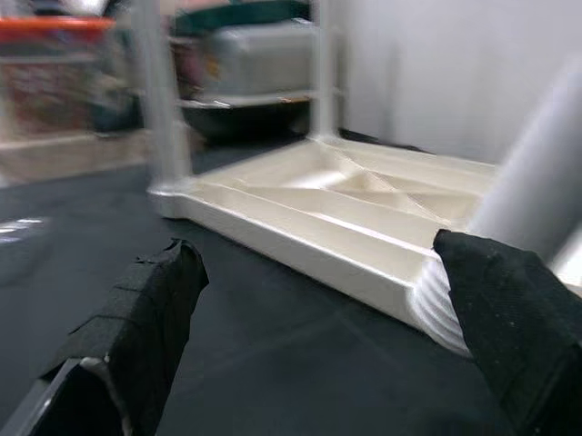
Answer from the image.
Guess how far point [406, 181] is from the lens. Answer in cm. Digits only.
50.8
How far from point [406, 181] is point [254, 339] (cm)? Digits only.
32.2
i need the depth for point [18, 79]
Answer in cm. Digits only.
89.1
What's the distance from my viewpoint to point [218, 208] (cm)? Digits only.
43.8
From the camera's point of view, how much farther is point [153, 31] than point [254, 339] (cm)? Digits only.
12.8
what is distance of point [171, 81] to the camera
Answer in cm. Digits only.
44.6
